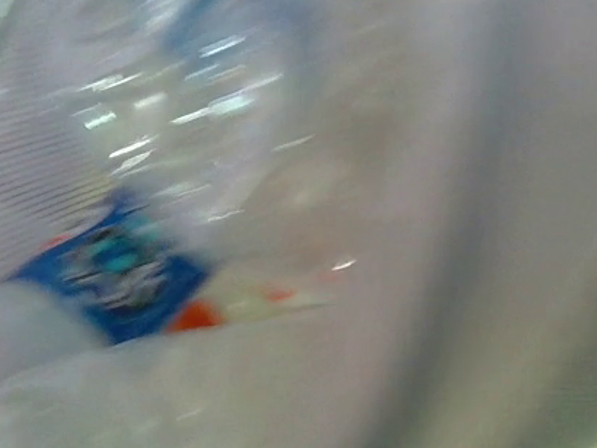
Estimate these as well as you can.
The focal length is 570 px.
What's the z-distance of the spot at column 523, row 70 from the camera?
Answer: 300 millimetres, roughly.
Range to the spot at column 523, row 374?
Answer: That's 331 millimetres.
Camera-to-spot at column 577, row 38 range?
Answer: Its depth is about 282 millimetres.
Is the spot at column 533, row 74 out past 200 millimetres from the camera?
Answer: Yes
How far is the spot at column 583, row 12 from where the picture was taken?
Answer: Maybe 278 millimetres.
The spot at column 523, row 374 is how far from the spot at column 577, row 38?
Answer: ~193 millimetres
Estimate the true distance between the spot at column 583, row 12 and the spot at column 523, row 70.
Answer: The distance is about 39 millimetres.
Find the distance between the spot at column 591, row 397 and the camera.
Answer: Roughly 303 millimetres from the viewpoint.
